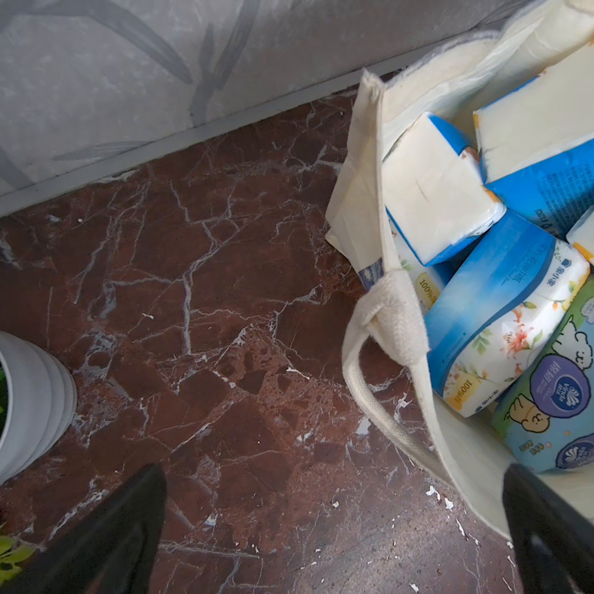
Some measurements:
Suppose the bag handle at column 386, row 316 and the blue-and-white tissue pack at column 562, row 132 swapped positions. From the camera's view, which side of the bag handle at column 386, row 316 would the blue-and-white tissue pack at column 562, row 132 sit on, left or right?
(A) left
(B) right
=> A
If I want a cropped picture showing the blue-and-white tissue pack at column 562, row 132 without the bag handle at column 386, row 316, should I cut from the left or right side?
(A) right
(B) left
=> B
